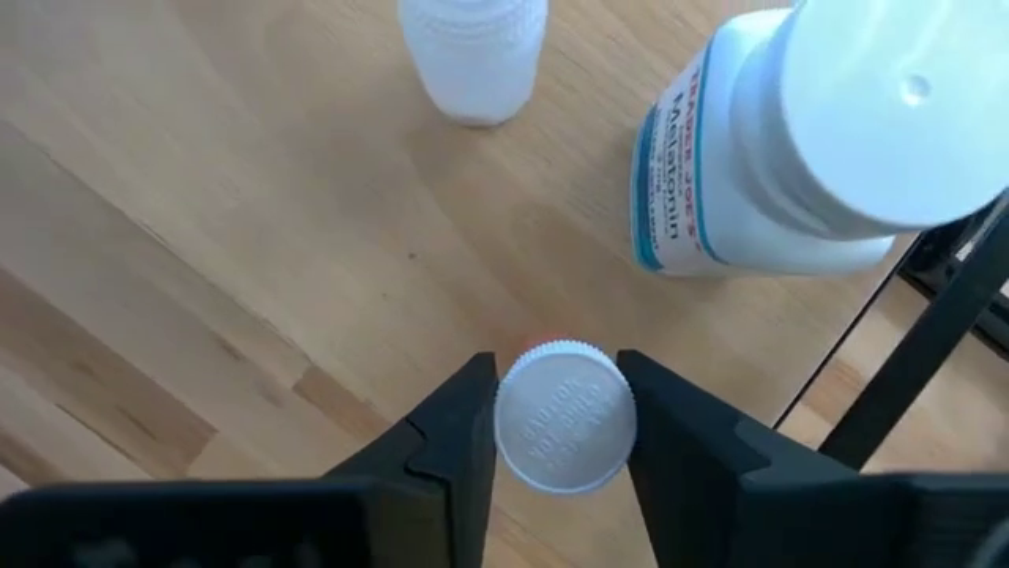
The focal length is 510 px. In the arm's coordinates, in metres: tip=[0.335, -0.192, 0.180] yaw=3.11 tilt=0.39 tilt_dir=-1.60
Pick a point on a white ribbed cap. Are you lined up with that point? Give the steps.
White ribbed cap: at (563, 418)
Spot straight below the gripper: (565, 372)
Error right in the image: about -0.002 m
Error up in the image: about -0.006 m
Image right, in the arm's axes = (cos(yaw), sin(yaw)) = (cos(3.11), sin(3.11)) = (-1.000, 0.032)
Image up, in the arm's axes = (-sin(yaw), cos(yaw)) = (-0.032, -1.000)
Move = error right * image right + error up * image up = -0.002 * (-1.000, 0.032) + (-0.006) * (-0.032, -1.000) = (0.002, 0.006) m
Goal = tip + move = (0.335, -0.192) + (0.002, 0.006) = (0.337, -0.186) m
Length of the move = sqrt(0.002^2 + 0.006^2) = 0.006 m
Lined up (within 0.02 m)? 0.006 < 0.02, so yes
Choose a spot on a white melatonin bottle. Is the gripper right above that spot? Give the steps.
White melatonin bottle: at (796, 150)
Spot straight below the gripper: (565, 372)
Error right in the image: about 0.028 m
Error up in the image: about 0.035 m
Image right, in the arm's axes = (cos(yaw), sin(yaw)) = (cos(3.11), sin(3.11)) = (-1.000, 0.032)
Image up, in the arm's axes = (-sin(yaw), cos(yaw)) = (-0.032, -1.000)
Move = error right * image right + error up * image up = 0.028 * (-1.000, 0.032) + 0.035 * (-0.032, -1.000) = (-0.029, -0.034) m
Goal = tip + move = (0.335, -0.192) + (-0.029, -0.034) = (0.306, -0.226) m
Length of the move = sqrt((-0.029)^2 + (-0.034)^2) = 0.045 m
Lined up (within 0.02 m)? 0.045 >= 0.02, so no
